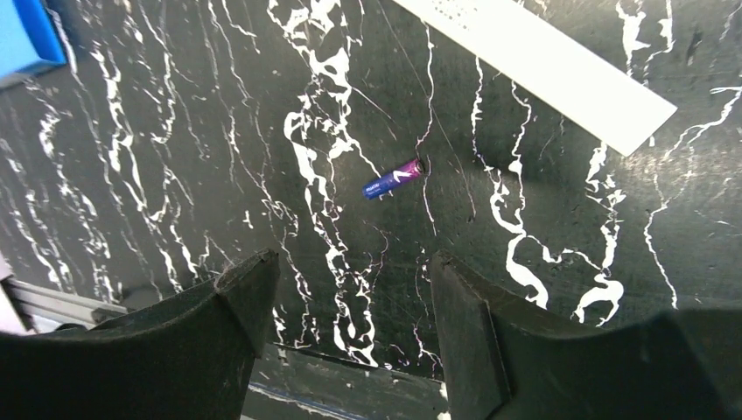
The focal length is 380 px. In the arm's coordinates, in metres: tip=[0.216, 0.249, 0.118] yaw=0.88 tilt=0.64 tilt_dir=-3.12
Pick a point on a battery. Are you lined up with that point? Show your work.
Battery: pixel (394, 179)
Spot straight below the gripper: (431, 181)
Offset right in the image ~ -0.021 m
Offset up in the image ~ 0.001 m
Image right, in the arm's axes = (cos(yaw), sin(yaw)) = (cos(0.88), sin(0.88)) = (0.637, 0.771)
Image up, in the arm's axes = (-sin(yaw), cos(yaw)) = (-0.771, 0.637)
Move = offset right * image right + offset up * image up = -0.021 * (0.637, 0.771) + 0.001 * (-0.771, 0.637) = (-0.014, -0.016) m
Goal = tip + move = (0.216, 0.249) + (-0.014, -0.016) = (0.202, 0.233) m
Distance to move = sqrt((-0.014)**2 + (-0.016)**2) = 0.021 m
Lined up (within 0.02 m)? 0.021 >= 0.02, so no
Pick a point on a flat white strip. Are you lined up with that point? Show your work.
Flat white strip: pixel (542, 66)
Spot straight below the gripper: (431, 181)
Offset right in the image ~ 0.053 m
Offset up in the image ~ 0.069 m
Image right, in the arm's axes = (cos(yaw), sin(yaw)) = (cos(0.88), sin(0.88)) = (0.637, 0.771)
Image up, in the arm's axes = (-sin(yaw), cos(yaw)) = (-0.771, 0.637)
Move = offset right * image right + offset up * image up = 0.053 * (0.637, 0.771) + 0.069 * (-0.771, 0.637) = (-0.019, 0.085) m
Goal = tip + move = (0.216, 0.249) + (-0.019, 0.085) = (0.197, 0.334) m
Distance to move = sqrt((-0.019)**2 + 0.085**2) = 0.087 m
Lined up (within 0.02 m)? 0.087 >= 0.02, so no
